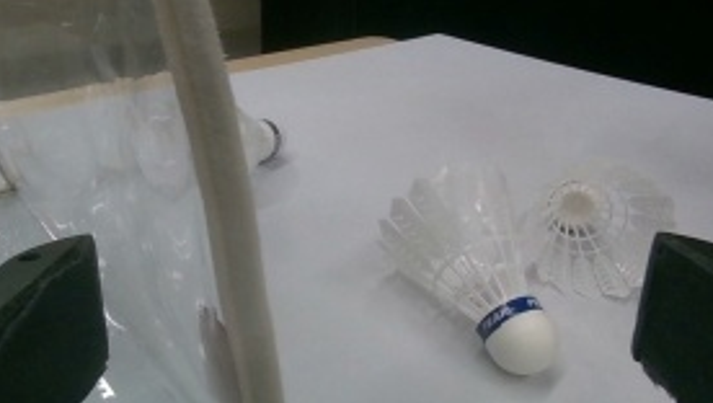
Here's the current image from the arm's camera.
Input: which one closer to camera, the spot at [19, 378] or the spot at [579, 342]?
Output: the spot at [19, 378]
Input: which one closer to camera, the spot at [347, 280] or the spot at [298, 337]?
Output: the spot at [298, 337]
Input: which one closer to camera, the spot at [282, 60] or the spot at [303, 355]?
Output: the spot at [303, 355]
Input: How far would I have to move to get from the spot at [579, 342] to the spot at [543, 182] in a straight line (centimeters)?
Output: 15.4 cm
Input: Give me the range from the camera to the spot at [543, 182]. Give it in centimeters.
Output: 37.1 cm
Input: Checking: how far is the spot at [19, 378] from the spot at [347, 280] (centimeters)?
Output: 20.1 cm
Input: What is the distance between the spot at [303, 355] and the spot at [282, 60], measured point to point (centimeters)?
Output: 47.9 cm
